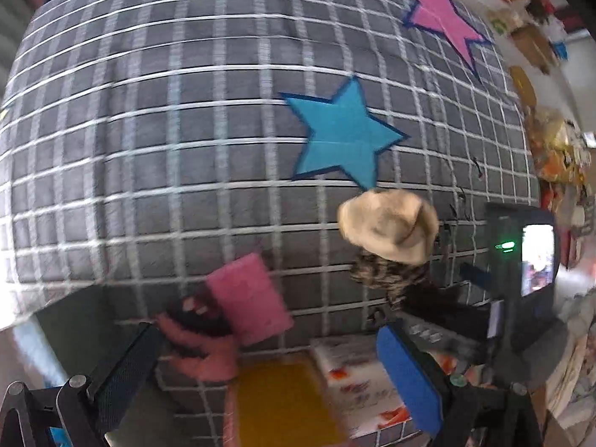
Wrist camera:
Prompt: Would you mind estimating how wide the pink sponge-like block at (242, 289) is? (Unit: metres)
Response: It's about 0.046 m across.

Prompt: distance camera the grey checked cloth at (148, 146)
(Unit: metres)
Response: About 0.209 m from the camera.

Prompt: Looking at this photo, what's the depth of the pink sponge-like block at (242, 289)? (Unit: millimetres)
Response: 209 mm.

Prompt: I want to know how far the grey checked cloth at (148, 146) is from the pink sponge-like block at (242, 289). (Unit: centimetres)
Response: About 15.7 cm apart.

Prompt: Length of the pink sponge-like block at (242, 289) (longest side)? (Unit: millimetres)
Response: 72 mm, roughly.

